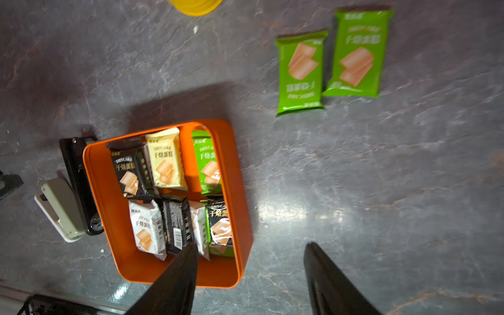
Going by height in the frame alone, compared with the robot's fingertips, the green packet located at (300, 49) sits higher.
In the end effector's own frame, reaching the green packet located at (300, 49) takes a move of 5.1 cm to the right, 9.6 cm up and 14.5 cm forward.
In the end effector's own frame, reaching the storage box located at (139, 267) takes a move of 16.2 cm to the left, 16.7 cm down and 9.9 cm forward.
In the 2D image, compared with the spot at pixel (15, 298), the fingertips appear higher.
